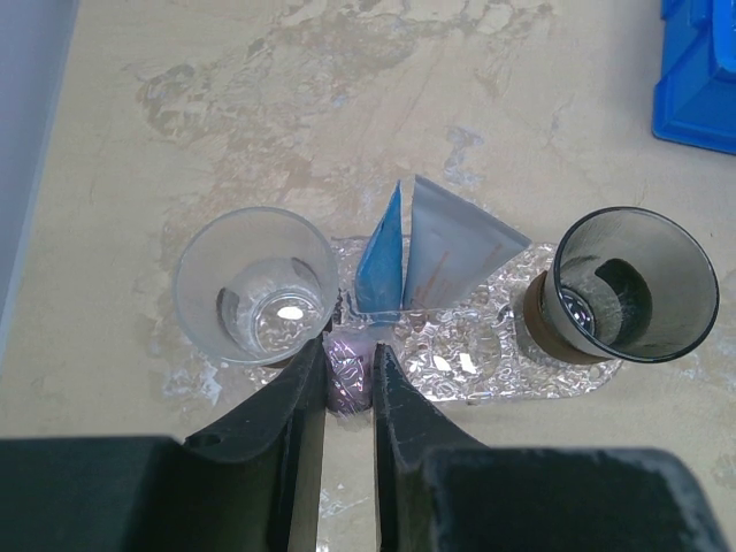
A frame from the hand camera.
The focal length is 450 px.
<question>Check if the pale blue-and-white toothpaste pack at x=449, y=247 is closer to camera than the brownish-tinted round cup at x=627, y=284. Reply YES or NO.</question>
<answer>YES.</answer>
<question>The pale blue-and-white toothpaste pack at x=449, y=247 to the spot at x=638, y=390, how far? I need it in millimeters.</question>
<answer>Around 223 mm, point to point.</answer>
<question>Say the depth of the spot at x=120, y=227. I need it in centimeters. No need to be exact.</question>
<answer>35 cm.</answer>
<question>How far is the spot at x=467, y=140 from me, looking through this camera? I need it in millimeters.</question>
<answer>That's 378 mm.</answer>
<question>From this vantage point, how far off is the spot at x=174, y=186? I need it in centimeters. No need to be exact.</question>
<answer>Roughly 36 cm.</answer>
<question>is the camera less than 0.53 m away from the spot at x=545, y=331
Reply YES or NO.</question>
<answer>YES.</answer>
